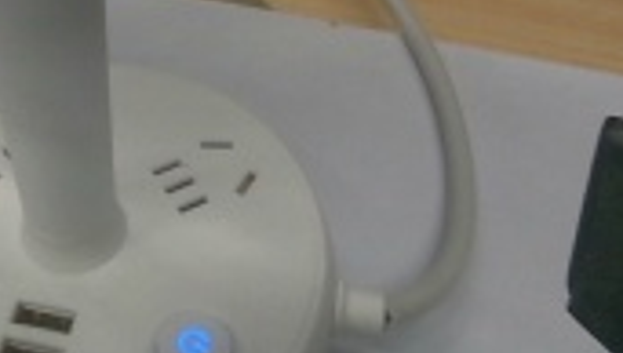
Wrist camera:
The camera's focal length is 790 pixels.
Tell me the distance from the viewpoint to the blue-lit button at x=187, y=347. A rough figure will do.

That's 164 mm.

From this vantage point, how far off is the stem at x=41, y=85? A rough figure will do.

131 mm or so.

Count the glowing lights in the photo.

One

If you stretched a string from the surface at x=213, y=27 straight to the surface at x=38, y=296, how long would it be? A rough figure will do.

136 mm or so.

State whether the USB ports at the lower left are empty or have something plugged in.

Empty

what's the real distance the stem at x=41, y=85 to the blue-lit button at x=187, y=347
A rough figure will do.

Approximately 64 mm.

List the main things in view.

White round power strip base, grey cable, dark object, pale surface, wood

